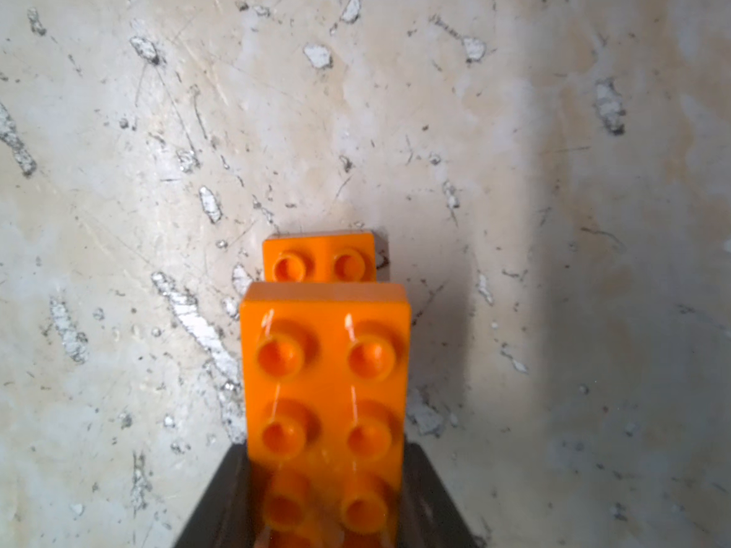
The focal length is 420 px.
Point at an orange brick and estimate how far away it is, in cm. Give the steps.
Location: (325, 336)
Endpoints: (247, 436), (403, 437)
Span in the image = √((403 − 247)² + (437 − 436)²) = 156 px
True span ≈ 2.8 cm
Distance from the camera = focal length × true span ÷ span in the image = 420 × 2.8 ÷ 156 = 7.5 cm
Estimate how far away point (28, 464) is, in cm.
13.8
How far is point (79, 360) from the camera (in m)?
0.133
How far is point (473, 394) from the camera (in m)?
0.127
